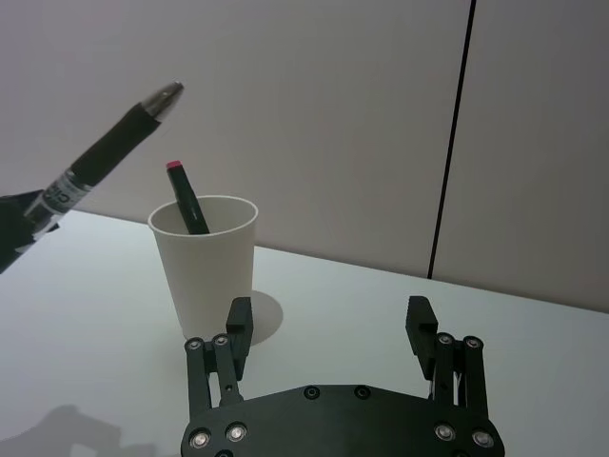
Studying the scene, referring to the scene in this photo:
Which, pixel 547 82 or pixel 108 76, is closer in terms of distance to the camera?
pixel 547 82

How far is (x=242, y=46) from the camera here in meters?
0.416

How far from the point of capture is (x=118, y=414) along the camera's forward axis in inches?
10.34

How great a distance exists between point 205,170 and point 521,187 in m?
0.377

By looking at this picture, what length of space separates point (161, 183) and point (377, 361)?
15.42 inches

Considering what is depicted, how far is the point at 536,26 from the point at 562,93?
6.3 centimetres

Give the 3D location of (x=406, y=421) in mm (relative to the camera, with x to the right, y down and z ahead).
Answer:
(31, 59, 114)

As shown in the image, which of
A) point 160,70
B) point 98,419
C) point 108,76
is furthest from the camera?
point 108,76

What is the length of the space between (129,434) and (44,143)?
1.752 feet

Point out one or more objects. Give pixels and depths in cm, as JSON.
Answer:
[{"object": "cup", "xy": [209, 268], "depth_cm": 28.5}]

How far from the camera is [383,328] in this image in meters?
0.356

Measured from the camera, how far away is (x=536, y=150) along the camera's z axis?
1.158 ft

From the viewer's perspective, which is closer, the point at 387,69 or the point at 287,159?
the point at 387,69

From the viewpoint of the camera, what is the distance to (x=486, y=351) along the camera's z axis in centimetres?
33.1

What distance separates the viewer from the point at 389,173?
414 mm

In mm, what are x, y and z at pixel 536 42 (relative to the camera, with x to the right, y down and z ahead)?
(199, -161, 320)

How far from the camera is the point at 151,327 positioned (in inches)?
13.82

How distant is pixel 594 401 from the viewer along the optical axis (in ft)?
0.935
